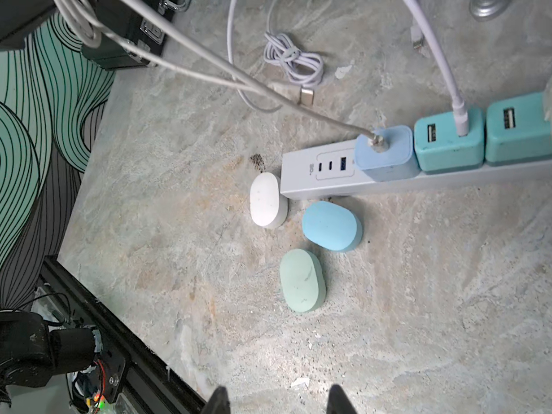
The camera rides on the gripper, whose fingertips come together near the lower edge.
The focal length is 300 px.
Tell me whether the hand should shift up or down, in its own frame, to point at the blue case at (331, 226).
down
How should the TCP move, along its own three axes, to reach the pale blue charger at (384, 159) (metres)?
right by 0.082; up by 0.031; forward by 0.161
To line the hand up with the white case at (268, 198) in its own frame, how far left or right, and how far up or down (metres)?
left by 0.005; down by 0.033
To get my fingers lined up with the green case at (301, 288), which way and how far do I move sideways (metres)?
right by 0.028
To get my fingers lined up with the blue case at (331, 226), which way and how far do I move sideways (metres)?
right by 0.056
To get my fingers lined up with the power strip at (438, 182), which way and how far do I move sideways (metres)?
right by 0.139
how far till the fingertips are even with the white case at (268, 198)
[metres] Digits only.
0.252
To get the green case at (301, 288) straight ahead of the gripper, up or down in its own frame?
down
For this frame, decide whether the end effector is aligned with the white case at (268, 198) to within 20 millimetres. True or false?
false
